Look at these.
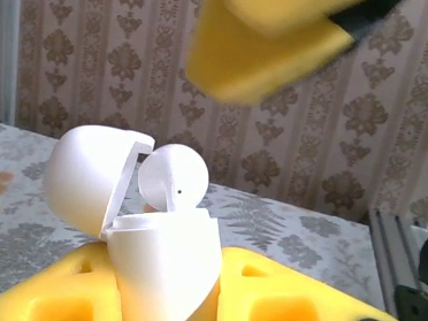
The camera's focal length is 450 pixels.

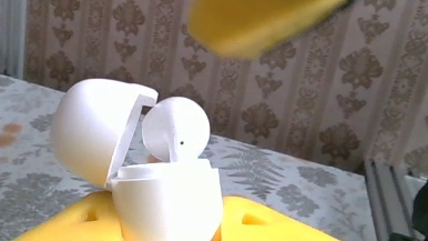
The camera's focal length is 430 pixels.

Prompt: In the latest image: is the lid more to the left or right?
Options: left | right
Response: left

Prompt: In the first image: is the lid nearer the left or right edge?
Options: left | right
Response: left

